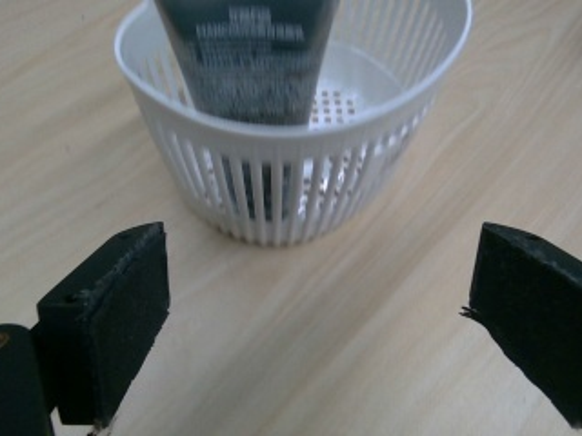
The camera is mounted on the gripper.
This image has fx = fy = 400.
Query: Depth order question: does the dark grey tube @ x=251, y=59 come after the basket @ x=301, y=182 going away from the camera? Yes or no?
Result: No.
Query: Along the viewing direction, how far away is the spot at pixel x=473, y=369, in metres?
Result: Estimated at 0.196 m.
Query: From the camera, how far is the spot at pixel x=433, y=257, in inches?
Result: It's 8.9 in away.
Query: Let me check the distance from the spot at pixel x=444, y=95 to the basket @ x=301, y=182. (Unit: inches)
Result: Estimated: 7.2 in.
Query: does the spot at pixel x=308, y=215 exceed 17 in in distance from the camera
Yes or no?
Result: No.
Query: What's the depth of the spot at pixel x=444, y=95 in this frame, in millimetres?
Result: Estimated at 293 mm.
